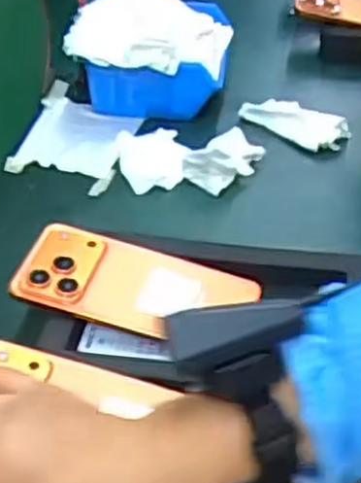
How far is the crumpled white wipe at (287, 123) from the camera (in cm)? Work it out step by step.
Edge pixels: (240, 108), (347, 142)
Real size parallel to the image plane ~ 10.7 cm
Size in the image = sqrt((347 - 240)**2 + (142 - 108)**2) = 112 px
Focal length ~ 750 px
Depth = focal length * real size / size in the image = 750 * 10.7 / 112 = 71.7 cm
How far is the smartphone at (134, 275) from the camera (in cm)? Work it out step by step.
Edge pixels: (39, 235), (259, 298)
Real size parallel to the image plane ~ 16.3 cm
Size in the image = sqrt((259 - 39)**2 + (298 - 235)**2) = 229 px
Depth = focal length * real size / size in the image = 750 * 16.3 / 229 = 53.4 cm
